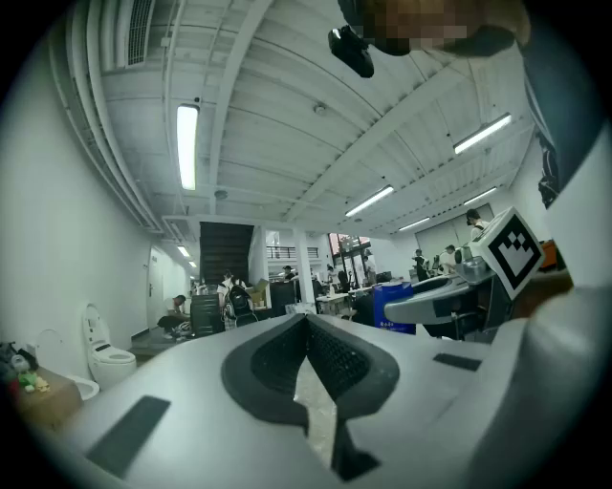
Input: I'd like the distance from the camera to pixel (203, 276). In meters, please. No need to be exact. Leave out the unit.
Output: 3.63
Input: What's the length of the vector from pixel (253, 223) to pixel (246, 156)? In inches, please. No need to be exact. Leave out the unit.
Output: 71
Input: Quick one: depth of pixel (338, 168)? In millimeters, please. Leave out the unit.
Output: 2143
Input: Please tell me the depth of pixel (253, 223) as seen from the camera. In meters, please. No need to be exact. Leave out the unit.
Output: 3.38
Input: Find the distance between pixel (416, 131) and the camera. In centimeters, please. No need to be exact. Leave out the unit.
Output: 154
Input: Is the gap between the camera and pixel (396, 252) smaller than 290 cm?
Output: No
